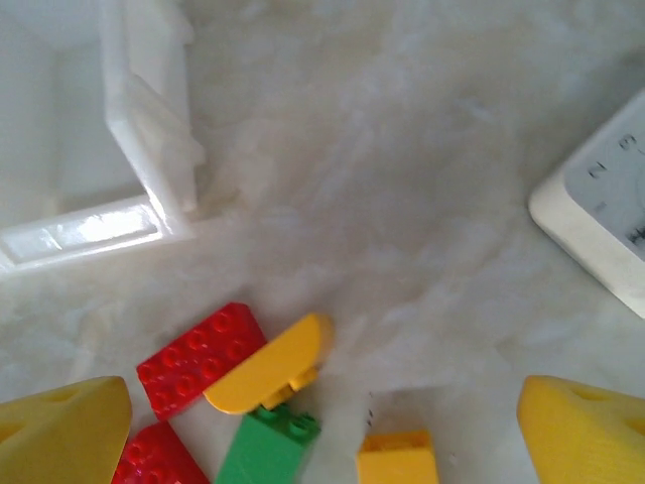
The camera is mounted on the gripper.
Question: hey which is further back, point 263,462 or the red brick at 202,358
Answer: The red brick at 202,358, by depth.

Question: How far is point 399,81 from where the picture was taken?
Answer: Roughly 23 cm.

